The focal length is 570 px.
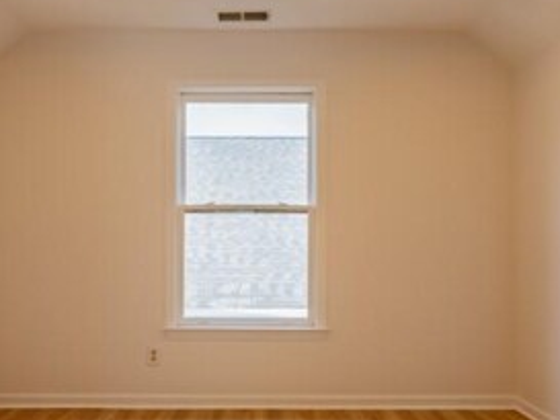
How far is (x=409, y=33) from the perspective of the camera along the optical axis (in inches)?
154

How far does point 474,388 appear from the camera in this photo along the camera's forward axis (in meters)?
3.86

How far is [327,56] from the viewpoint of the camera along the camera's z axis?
388 centimetres

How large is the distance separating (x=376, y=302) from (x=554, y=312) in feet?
3.43

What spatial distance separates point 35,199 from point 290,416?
2181 mm

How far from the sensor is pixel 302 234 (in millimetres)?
3931

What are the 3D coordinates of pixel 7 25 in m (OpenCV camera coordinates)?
(-1.73, -1.16, 3.50)

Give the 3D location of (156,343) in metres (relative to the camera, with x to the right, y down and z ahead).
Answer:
(-0.83, 0.88, 3.75)

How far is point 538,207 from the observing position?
3.62 metres

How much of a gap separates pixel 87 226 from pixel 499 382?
2.92 m

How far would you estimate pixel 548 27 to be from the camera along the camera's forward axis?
3326mm

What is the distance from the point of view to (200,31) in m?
3.80

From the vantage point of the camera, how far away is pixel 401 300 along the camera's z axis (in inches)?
152

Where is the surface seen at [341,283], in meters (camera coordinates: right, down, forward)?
(0.40, 0.49, 3.84)

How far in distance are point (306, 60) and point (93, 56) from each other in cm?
143

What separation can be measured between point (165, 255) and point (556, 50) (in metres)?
2.69

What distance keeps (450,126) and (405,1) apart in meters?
0.93

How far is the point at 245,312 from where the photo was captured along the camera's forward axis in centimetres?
390
